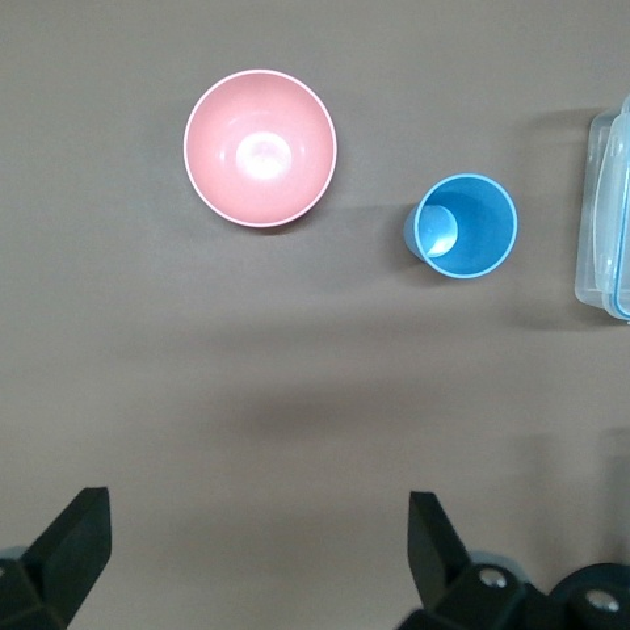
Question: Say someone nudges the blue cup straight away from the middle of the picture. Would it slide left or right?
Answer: right

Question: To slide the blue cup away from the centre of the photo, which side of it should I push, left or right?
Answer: left

